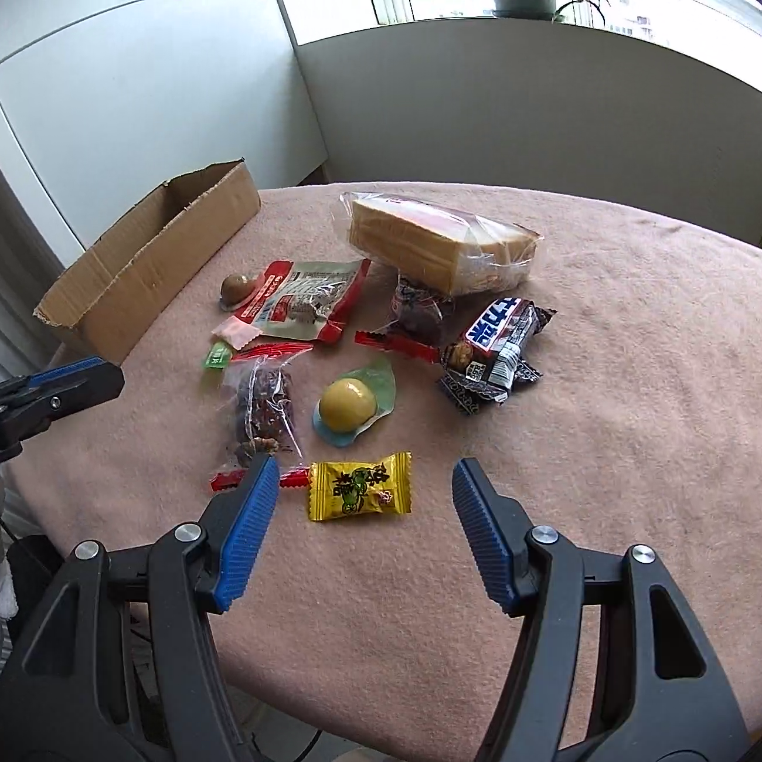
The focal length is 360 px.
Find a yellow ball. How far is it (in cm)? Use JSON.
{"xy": [349, 403], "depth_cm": 17.4}
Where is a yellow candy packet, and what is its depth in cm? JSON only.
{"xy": [342, 487], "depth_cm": 15.8}
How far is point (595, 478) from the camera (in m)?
0.135
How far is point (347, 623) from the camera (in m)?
0.124
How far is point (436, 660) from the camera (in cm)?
10.7
